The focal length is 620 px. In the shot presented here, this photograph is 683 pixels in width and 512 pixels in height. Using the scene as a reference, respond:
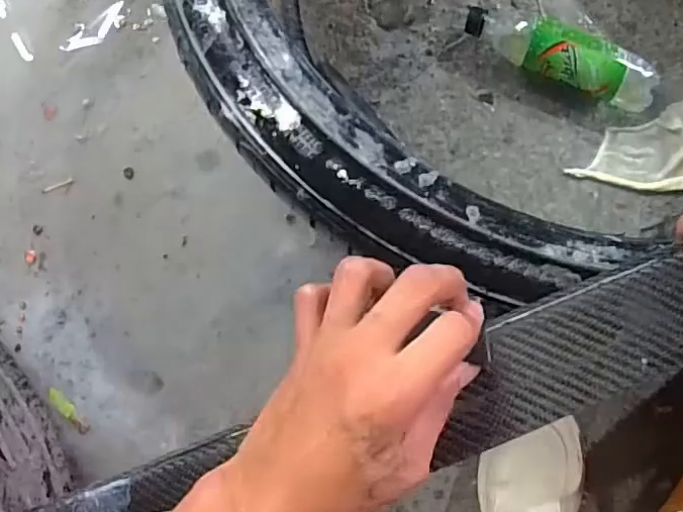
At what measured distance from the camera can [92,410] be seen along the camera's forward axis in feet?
2.138

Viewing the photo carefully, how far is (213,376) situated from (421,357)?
424 millimetres

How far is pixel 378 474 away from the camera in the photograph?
253 millimetres

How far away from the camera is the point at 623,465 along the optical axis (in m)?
0.579

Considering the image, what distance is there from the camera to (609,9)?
1.931 feet

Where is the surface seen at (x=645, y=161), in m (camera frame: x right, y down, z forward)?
(0.308, -0.107, 0.578)

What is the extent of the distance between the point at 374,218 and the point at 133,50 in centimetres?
43.1

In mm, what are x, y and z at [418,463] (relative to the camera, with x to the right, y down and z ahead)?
(36, 96, 277)

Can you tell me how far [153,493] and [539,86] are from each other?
1.663ft

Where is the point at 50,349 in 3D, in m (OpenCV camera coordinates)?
(-0.336, 0.097, 0.655)

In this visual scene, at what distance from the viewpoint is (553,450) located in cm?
55.4

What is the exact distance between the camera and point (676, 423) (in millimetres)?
565

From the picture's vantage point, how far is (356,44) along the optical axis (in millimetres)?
611

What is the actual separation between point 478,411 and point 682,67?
0.489m

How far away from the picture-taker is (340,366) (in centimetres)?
25.8

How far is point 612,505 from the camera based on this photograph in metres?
0.582
